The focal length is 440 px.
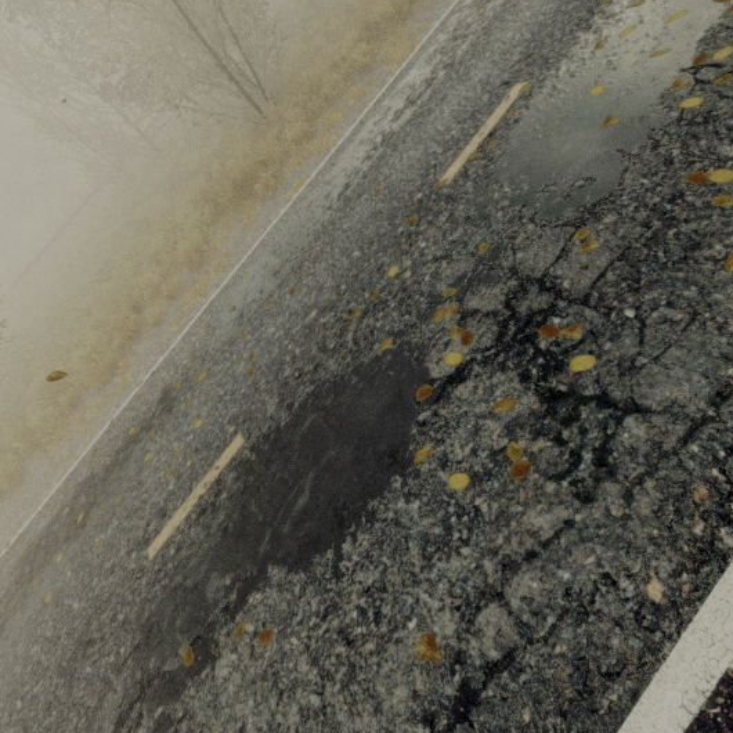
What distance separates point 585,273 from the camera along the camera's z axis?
3.20 metres

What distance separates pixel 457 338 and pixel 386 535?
5.15 feet

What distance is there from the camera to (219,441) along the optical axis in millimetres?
4861

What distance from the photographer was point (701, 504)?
2255 mm

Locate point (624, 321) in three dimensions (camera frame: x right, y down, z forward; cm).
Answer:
(165, -30, 288)

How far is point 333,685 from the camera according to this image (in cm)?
285

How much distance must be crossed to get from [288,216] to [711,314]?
6.12m

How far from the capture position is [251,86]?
38.7ft

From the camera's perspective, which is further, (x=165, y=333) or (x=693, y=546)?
(x=165, y=333)

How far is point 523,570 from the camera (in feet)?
8.37

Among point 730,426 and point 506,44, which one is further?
point 506,44

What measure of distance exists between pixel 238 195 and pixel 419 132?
5.18 meters

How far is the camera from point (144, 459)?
569 centimetres

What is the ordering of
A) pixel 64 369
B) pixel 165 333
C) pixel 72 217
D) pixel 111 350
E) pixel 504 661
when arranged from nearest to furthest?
pixel 504 661 < pixel 165 333 < pixel 111 350 < pixel 64 369 < pixel 72 217

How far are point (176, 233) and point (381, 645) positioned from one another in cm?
1118

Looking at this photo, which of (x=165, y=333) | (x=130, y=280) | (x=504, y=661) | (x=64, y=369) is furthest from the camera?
(x=130, y=280)

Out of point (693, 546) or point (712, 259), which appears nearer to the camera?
point (693, 546)

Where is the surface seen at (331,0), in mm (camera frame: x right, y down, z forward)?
(-1262, -12900, 14731)

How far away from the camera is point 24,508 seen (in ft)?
26.8

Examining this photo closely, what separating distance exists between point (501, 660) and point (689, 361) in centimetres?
192

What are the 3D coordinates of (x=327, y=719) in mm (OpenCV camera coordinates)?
(-243, 2092, 2774)

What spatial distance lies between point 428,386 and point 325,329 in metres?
1.62

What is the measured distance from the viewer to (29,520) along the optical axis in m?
7.27
